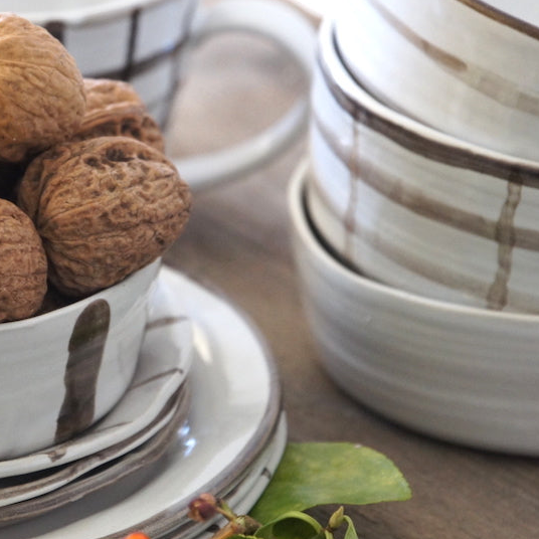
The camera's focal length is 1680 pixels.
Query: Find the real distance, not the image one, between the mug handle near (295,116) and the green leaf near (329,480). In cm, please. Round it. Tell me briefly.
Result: roughly 18cm
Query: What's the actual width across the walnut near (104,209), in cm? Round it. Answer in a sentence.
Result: I'd estimate 3cm.
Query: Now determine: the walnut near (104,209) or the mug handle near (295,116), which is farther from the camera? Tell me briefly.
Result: The mug handle, I'd say.
